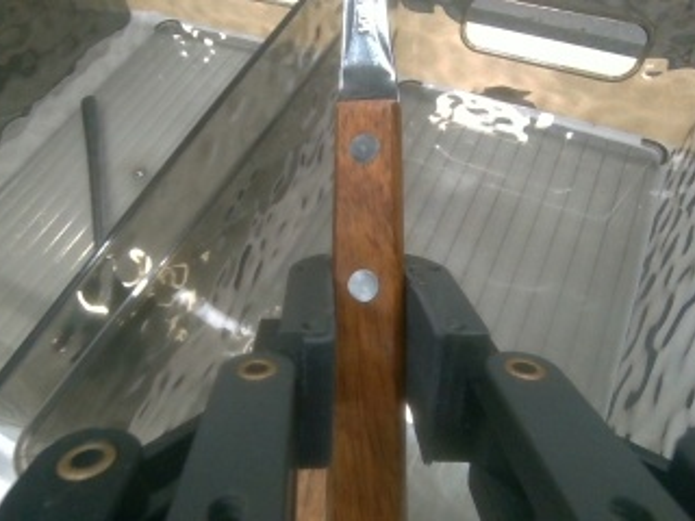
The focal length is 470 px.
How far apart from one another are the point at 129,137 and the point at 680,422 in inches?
11.22

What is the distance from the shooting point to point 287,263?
0.723 feet

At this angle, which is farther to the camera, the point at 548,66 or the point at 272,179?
the point at 548,66

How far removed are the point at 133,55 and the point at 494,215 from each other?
0.258m

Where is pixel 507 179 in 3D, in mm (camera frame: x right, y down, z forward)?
(82, -42, 248)

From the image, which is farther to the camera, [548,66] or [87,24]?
[87,24]

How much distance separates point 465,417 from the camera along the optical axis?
0.243ft

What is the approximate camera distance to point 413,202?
0.241 m

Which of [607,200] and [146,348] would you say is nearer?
[146,348]

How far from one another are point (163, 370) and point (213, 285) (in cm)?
3.4

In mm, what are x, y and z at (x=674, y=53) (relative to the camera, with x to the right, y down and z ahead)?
(144, -91, 214)

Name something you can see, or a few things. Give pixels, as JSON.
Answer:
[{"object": "fork", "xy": [368, 270]}]

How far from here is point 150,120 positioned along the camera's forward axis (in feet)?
0.917

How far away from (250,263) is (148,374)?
0.059 m

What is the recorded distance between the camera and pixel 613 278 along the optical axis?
215mm

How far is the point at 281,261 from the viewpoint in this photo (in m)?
0.216

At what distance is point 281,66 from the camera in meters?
0.207

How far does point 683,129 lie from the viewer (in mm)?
237
